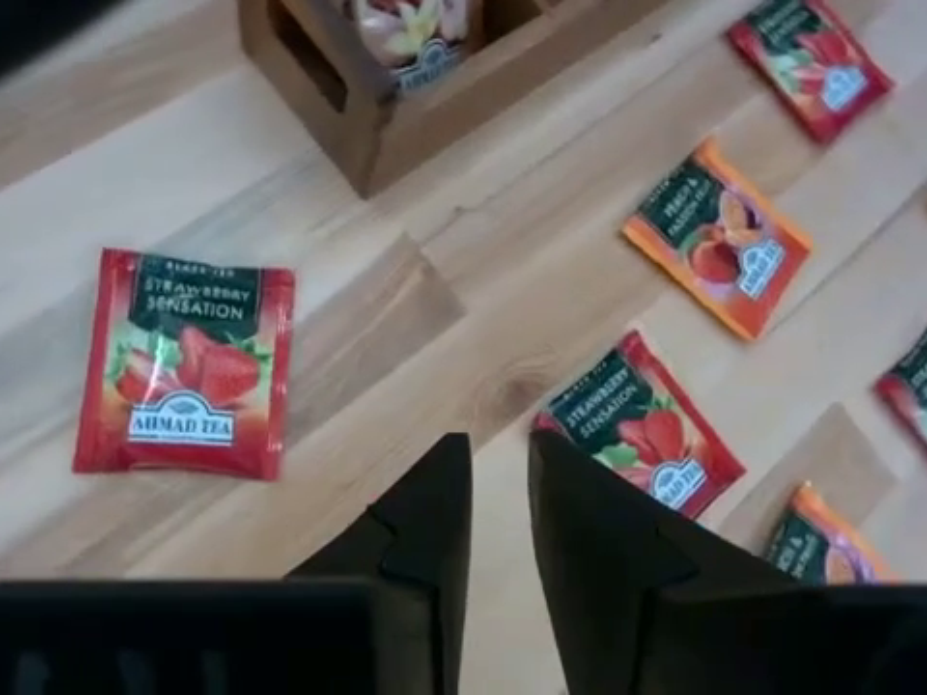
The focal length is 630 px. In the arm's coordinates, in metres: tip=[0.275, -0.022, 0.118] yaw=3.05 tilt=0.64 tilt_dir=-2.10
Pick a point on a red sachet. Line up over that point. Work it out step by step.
Red sachet: at (192, 338)
Spot straight below the gripper: (372, 480)
Gap right in the picture ≈ -0.064 m
Gap up in the picture ≈ 0.047 m
Picture right, in the arm's axes = (cos(yaw), sin(yaw)) = (cos(3.05), sin(3.05)) = (-0.996, 0.091)
Picture up, in the arm's axes = (-sin(yaw), cos(yaw)) = (-0.091, -0.996)
Move = gap right · picture right + gap up · picture up = -0.064 · (-0.996, 0.091) + 0.047 · (-0.091, -0.996) = (0.059, -0.053) m
New position = tip + move = (0.275, -0.022) + (0.059, -0.053) = (0.334, -0.075) m
Length of the move = √(0.059² + (-0.053)²) = 0.079 m
Already lined up (within 0.02 m)? 0.079 ≥ 0.02, so no
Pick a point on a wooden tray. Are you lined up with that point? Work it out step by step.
Wooden tray: at (379, 132)
Spot straight below the gripper: (372, 480)
Gap right in the picture ≈ -0.009 m
Gap up in the picture ≈ 0.107 m
Picture right, in the arm's axes = (cos(yaw), sin(yaw)) = (cos(3.05), sin(3.05)) = (-0.996, 0.091)
Picture up, in the arm's axes = (-sin(yaw), cos(yaw)) = (-0.091, -0.996)
Move = gap right · picture right + gap up · picture up = -0.009 · (-0.996, 0.091) + 0.107 · (-0.091, -0.996) = (-0.001, -0.107) m
New position = tip + move = (0.275, -0.022) + (-0.001, -0.107) = (0.274, -0.129) m
Length of the move = √((-0.001)² + (-0.107)²) = 0.107 m
Lined up (within 0.02 m)? 0.107 ≥ 0.02, so no
